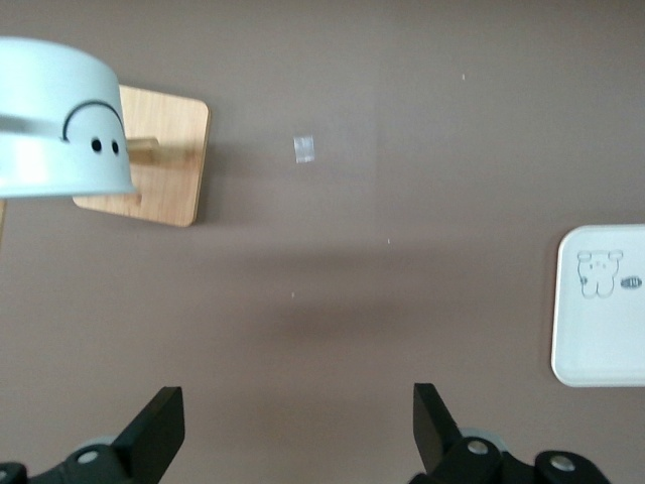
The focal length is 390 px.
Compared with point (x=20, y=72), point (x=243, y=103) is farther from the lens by 0.277 meters.
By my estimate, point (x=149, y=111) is 0.491 meters from the camera.
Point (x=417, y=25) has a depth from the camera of 0.475 meters.
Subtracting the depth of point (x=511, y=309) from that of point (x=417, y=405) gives -0.383 meters.
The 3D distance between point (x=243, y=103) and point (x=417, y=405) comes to 0.448 meters.
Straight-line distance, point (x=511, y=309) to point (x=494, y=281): 0.045 meters.
